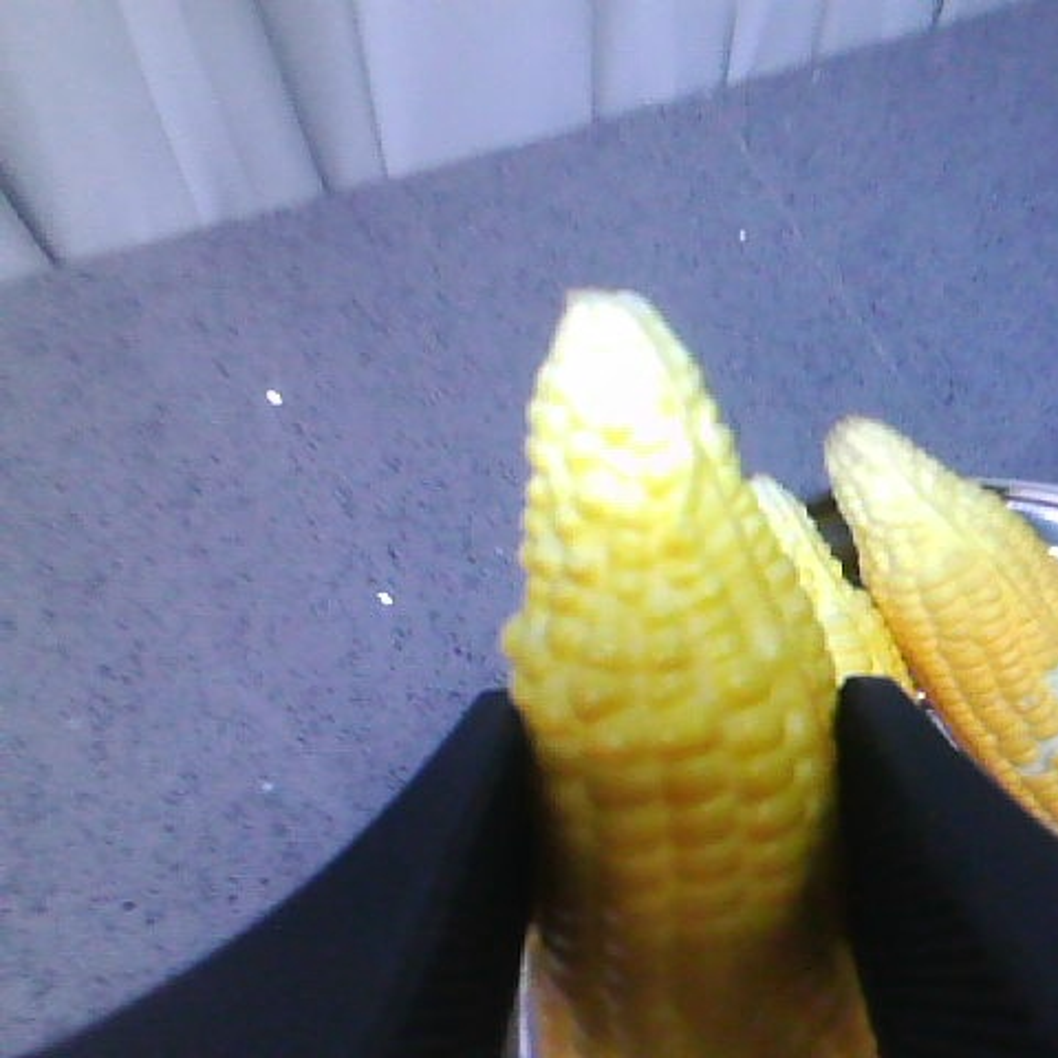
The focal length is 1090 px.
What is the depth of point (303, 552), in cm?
41.5
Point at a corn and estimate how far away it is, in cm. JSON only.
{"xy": [664, 640], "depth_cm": 10.2}
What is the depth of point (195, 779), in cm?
36.7
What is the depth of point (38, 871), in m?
0.350
